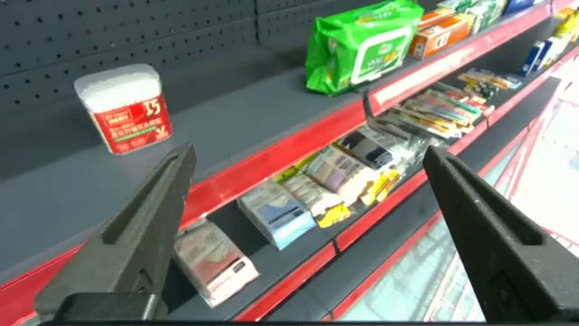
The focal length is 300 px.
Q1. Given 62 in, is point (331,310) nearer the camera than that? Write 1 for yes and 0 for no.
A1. 1

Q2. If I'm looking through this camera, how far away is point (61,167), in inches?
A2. 14.9 in.

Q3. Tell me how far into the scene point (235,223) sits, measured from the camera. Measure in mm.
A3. 802 mm.

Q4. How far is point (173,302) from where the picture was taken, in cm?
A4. 64.8 cm.

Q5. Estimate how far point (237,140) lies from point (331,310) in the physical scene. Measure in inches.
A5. 32.5 in.

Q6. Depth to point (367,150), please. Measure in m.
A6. 0.862 m.

